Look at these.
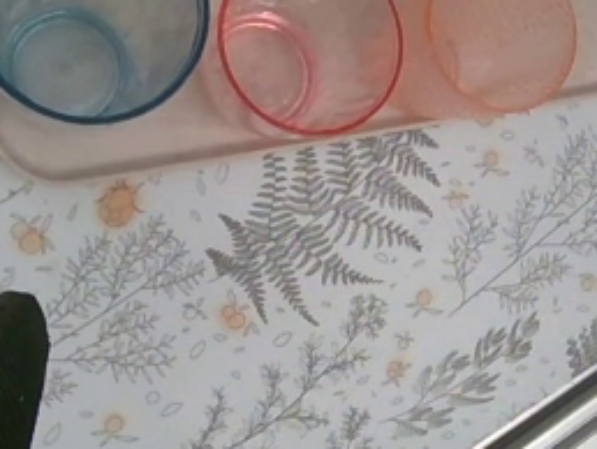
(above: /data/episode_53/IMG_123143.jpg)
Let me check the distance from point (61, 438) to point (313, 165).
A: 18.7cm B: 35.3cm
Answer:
A
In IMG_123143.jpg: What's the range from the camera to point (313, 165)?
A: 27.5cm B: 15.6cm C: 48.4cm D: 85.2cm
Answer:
C
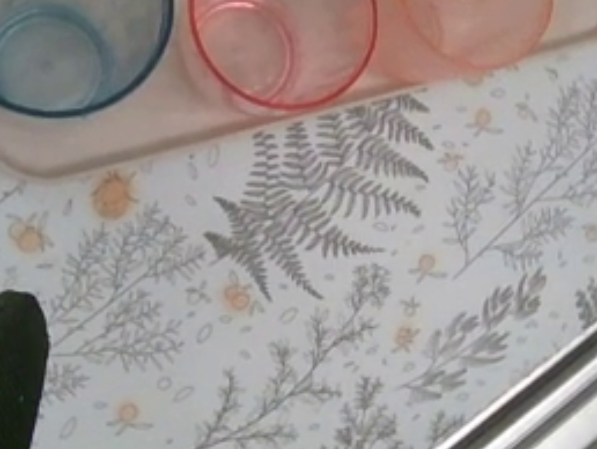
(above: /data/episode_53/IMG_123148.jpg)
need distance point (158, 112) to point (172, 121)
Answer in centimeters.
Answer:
0.8cm
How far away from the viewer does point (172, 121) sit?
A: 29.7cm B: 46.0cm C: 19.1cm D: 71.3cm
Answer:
B
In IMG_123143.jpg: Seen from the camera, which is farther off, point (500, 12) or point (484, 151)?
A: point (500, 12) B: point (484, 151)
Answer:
B
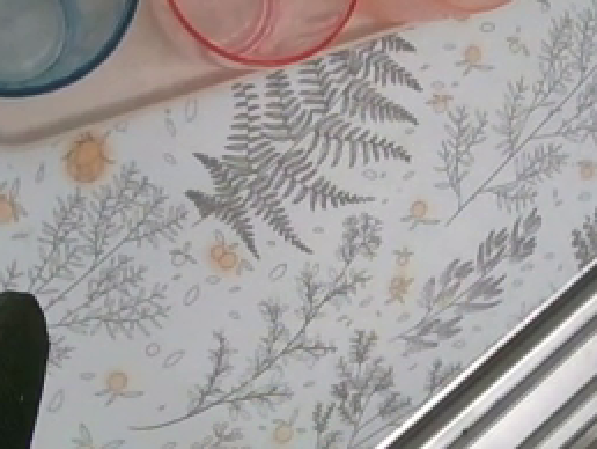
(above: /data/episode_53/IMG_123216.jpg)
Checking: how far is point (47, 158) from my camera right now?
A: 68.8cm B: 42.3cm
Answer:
B
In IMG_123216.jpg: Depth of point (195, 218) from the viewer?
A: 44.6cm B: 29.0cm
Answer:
A
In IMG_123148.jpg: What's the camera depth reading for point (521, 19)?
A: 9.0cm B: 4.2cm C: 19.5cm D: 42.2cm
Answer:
D
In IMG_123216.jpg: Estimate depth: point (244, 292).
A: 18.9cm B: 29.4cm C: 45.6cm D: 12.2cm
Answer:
C
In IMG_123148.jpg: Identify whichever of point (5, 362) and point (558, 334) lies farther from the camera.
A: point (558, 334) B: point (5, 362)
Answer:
A
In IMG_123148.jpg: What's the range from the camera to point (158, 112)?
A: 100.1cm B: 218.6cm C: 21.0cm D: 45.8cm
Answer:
D
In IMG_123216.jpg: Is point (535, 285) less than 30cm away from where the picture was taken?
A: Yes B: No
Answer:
B
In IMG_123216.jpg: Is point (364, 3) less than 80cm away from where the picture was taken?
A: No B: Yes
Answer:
B
